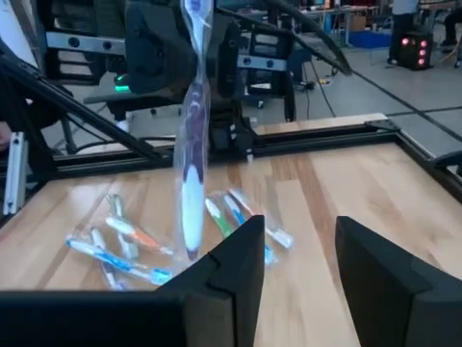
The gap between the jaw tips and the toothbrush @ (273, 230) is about 13.3 in.
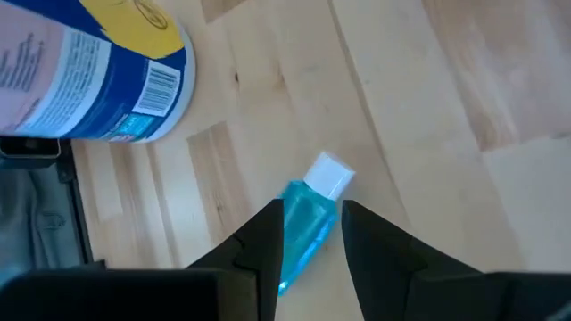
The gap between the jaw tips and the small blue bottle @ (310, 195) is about 1.6 in.
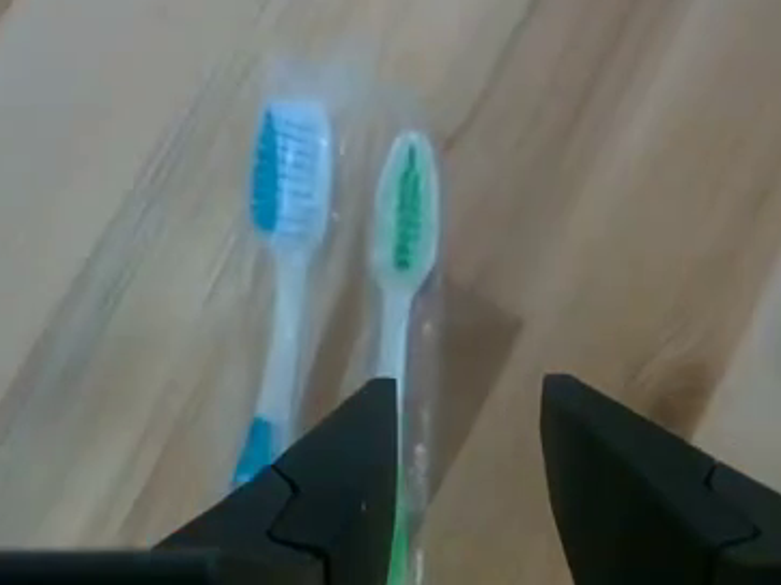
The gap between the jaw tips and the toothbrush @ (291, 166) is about 2.5 in.
